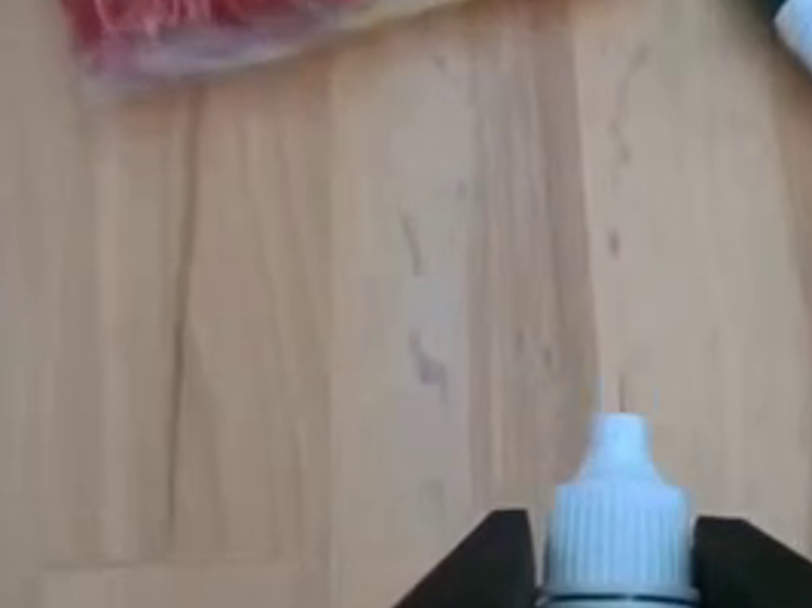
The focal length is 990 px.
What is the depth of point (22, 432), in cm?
16.8
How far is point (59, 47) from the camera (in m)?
0.188
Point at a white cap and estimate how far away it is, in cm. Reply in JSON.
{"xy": [618, 527], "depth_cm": 9.2}
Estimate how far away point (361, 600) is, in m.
0.163
